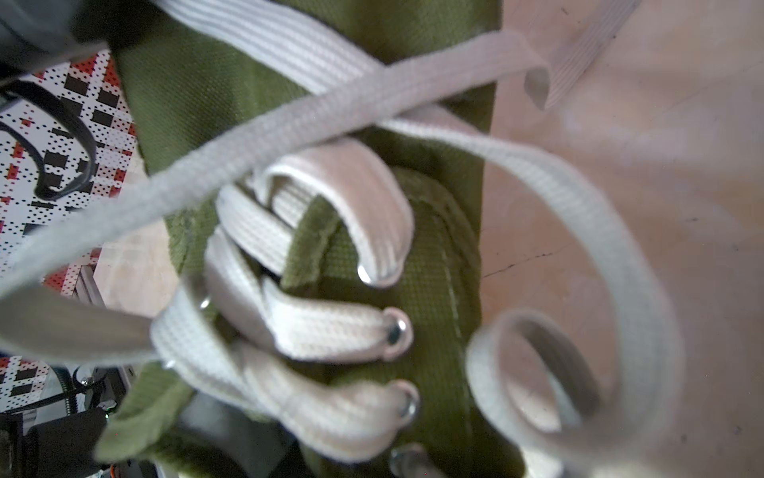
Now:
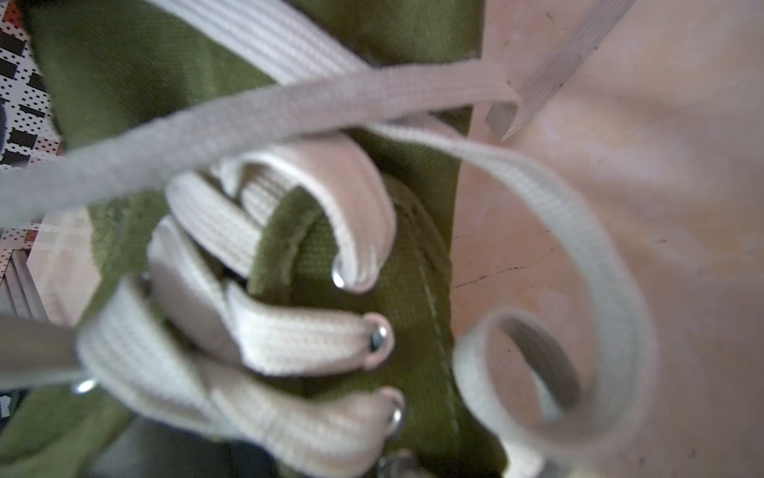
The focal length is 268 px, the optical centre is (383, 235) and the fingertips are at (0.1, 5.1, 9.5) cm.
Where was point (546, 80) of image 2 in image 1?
[571, 65]
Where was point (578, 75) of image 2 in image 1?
[599, 64]
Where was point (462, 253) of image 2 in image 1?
[490, 243]
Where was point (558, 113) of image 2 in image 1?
[579, 103]
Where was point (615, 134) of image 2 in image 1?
[638, 118]
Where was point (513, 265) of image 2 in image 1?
[541, 252]
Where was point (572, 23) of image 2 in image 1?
[587, 15]
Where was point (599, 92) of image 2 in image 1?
[621, 78]
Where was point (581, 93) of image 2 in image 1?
[603, 80]
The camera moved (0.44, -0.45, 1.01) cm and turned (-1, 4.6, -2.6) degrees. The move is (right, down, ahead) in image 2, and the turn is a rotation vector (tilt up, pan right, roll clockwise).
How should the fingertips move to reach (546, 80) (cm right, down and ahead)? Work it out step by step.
In image 1: (571, 65)
Lens distortion: small
With the camera's turn undone = (571, 65) rotated by (1, -4.6, 2.6) degrees = (549, 75)
Parallax in y = 75 - 80 = -5 px, too small to triangulate
Estimated depth: about 13.1 cm
Right of the camera: about 8.0 cm
Down from the camera: about -7.1 cm
From the fingertips = (right, down, depth) - fingertips = (8.0, -7.1, 13.1) - (0.1, 5.1, 9.5) = (7.9, -12.2, 3.6) cm
Between the fingers? no
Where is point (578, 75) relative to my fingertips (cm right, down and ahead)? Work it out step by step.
In image 1: (599, 64)
Lens distortion: small
With the camera's turn undone = (599, 64) rotated by (1, -4.6, 2.6) degrees = (575, 77)
Parallax in x = 575 - 578 = -3 px, too small to triangulate
Estimated depth: about 12.5 cm
Right of the camera: about 9.1 cm
Down from the camera: about -6.9 cm
From the fingertips = (right, down, depth) - fingertips = (9.1, -6.9, 12.5) - (0.1, 5.1, 9.5) = (9.0, -12.0, 3.0) cm
Between the fingers? no
